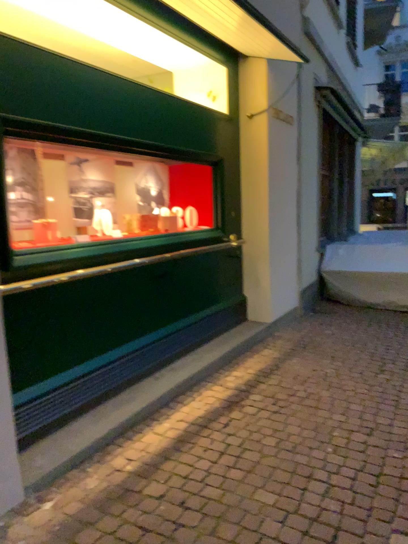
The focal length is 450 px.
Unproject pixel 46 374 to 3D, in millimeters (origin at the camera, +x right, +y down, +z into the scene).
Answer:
(-902, 623, 2613)

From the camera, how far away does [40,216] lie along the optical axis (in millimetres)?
3170

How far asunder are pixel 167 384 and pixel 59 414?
94 centimetres

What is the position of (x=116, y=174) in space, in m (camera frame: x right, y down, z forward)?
(-0.75, -0.80, 3.95)

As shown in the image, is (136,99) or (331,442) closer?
(331,442)

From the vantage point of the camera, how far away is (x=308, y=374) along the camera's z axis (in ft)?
12.6

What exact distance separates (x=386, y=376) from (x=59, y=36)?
3714 millimetres

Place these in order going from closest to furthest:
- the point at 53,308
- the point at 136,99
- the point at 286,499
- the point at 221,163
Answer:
the point at 286,499 → the point at 53,308 → the point at 136,99 → the point at 221,163

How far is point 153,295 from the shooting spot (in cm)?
353

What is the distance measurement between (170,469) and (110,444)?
0.42 m

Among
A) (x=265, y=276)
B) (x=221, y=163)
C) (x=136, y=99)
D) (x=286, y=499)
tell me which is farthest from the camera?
(x=265, y=276)

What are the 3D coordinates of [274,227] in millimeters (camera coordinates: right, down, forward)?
(775, -422, 4941)

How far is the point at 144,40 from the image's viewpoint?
12.6 feet

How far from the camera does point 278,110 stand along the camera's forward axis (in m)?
4.83

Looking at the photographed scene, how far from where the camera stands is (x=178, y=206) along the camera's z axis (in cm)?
462

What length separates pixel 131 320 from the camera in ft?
10.9

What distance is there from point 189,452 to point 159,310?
129cm

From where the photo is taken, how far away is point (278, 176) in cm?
494

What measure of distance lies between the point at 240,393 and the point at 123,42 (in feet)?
9.91

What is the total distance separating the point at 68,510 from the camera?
207cm

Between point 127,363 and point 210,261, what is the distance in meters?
1.44

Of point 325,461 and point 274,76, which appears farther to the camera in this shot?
point 274,76

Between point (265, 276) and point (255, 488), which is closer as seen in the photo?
point (255, 488)
